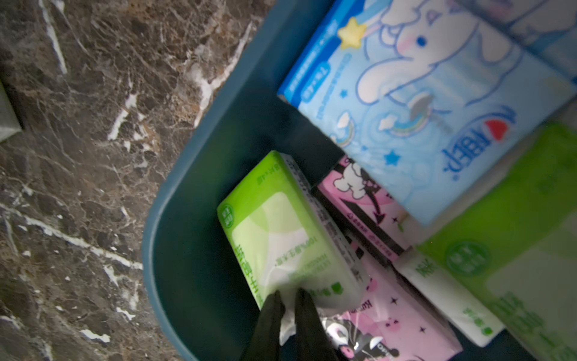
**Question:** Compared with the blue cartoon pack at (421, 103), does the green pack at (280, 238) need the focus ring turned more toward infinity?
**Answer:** yes

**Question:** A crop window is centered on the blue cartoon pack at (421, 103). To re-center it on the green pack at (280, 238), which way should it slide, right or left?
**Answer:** left

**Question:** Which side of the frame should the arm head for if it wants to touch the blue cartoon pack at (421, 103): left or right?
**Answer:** right

